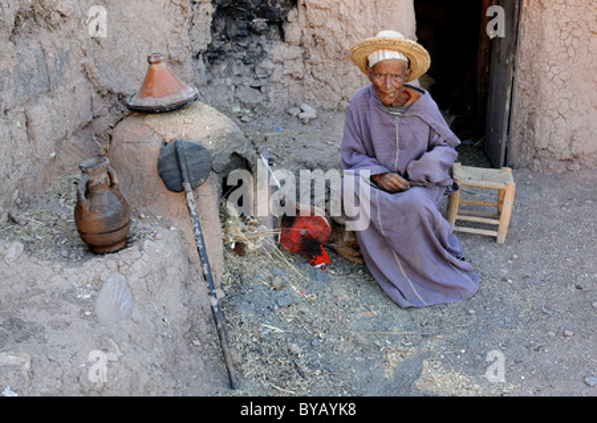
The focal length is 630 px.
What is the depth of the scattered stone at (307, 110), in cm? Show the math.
Opposite edges: (299, 105), (316, 115)
True size ≈ 18.9 cm
Size in pixels = √((316 - 299)² + (115 - 105)²) = 20 px
Depth = focal length · true size / size in pixels = 630 · 18.9 / 20 = 595.4 cm
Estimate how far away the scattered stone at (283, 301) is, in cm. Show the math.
Opposite edges: (276, 303), (293, 300)
True size ≈ 10.9 cm
Size in pixels = √((293 - 276)² + (303 - 300)²) = 17 px
Depth = focal length · true size / size in pixels = 630 · 10.9 / 17 = 403.9 cm
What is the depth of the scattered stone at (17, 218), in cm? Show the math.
Opposite edges: (7, 215), (27, 219)
True size ≈ 11.6 cm
Size in pixels = √((27 - 7)² + (219 - 215)²) = 20 px
Depth = focal length · true size / size in pixels = 630 · 11.6 / 20 = 365.4 cm
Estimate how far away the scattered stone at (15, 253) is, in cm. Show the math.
Opposite edges: (19, 242), (7, 262)
True size ≈ 12.6 cm
Size in pixels = √((19 - 7)² + (262 - 242)²) = 23 px
Depth = focal length · true size / size in pixels = 630 · 12.6 / 23 = 345.1 cm
